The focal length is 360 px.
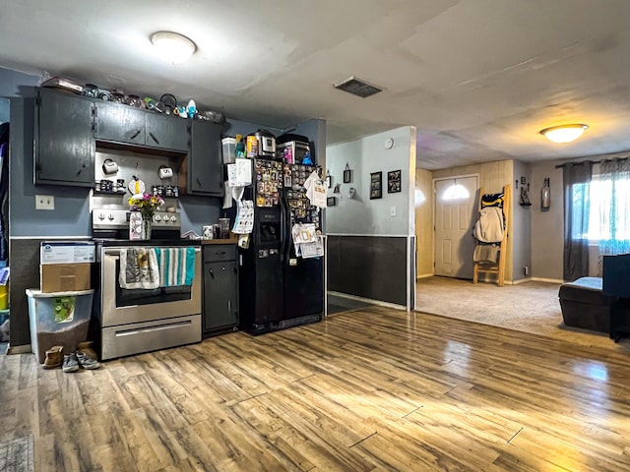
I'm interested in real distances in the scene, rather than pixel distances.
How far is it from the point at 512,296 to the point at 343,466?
4628 millimetres

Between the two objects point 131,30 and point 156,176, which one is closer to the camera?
point 131,30

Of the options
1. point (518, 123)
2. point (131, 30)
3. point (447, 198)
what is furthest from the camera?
point (447, 198)

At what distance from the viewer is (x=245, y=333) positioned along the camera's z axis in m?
3.36

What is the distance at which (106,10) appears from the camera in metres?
2.02

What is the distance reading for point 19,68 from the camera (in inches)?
109

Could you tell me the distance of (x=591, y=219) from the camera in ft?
19.8

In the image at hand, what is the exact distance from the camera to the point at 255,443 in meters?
1.63

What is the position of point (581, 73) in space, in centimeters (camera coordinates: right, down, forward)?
(210, -129, 285)

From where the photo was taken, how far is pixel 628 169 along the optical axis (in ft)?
18.5

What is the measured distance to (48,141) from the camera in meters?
2.73

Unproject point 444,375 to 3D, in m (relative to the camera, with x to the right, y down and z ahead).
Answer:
(0.86, 0.93, 2.40)

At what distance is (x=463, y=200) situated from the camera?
23.2 ft

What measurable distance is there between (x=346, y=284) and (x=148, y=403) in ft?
11.4

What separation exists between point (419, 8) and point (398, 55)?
0.56 meters

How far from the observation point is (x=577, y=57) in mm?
2584

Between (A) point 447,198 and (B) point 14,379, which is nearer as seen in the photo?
(B) point 14,379

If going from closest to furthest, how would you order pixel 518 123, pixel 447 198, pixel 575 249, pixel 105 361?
1. pixel 105 361
2. pixel 518 123
3. pixel 575 249
4. pixel 447 198

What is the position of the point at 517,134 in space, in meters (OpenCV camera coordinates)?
(2.65, -1.33, 4.72)

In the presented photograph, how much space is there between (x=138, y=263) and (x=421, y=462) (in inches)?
89.6

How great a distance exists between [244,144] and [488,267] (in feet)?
16.8

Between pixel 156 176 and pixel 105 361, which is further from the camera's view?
pixel 156 176

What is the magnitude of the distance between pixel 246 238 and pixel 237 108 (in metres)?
1.36
